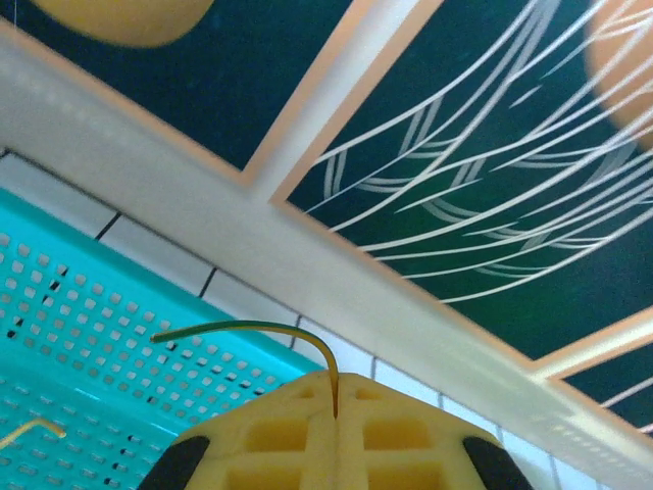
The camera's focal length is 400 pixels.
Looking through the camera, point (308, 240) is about 35.7 centimetres away.
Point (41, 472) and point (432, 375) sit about 36.4 centimetres from each other.
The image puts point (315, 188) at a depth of 32.2 centimetres.
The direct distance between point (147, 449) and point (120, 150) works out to 22.7 centimetres.
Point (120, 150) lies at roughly 32.6 centimetres from the camera.
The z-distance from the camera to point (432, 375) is 45.6 centimetres.
